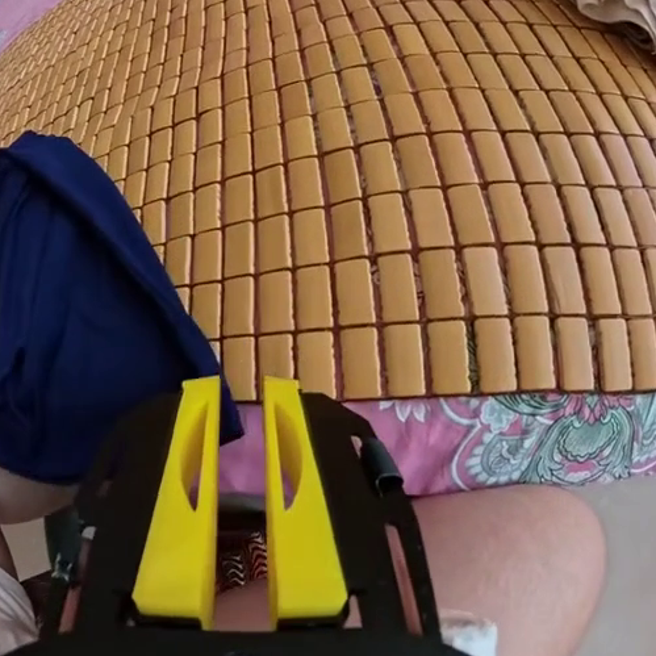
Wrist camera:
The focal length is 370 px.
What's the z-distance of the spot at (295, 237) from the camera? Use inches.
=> 8.7
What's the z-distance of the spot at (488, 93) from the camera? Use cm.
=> 21.8
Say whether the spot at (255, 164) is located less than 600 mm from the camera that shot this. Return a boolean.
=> true
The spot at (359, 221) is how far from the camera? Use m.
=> 0.215
